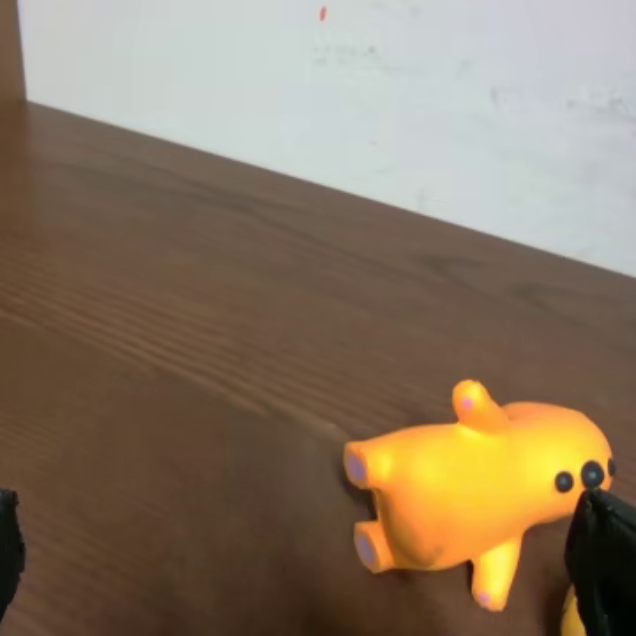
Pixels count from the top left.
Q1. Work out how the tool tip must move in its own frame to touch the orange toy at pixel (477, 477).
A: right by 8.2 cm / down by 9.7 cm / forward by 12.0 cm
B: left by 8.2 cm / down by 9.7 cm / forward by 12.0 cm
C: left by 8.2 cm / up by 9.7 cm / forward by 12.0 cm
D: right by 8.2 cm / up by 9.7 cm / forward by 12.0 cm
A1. A: right by 8.2 cm / down by 9.7 cm / forward by 12.0 cm

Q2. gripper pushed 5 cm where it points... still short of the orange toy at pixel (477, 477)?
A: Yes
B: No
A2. A: Yes

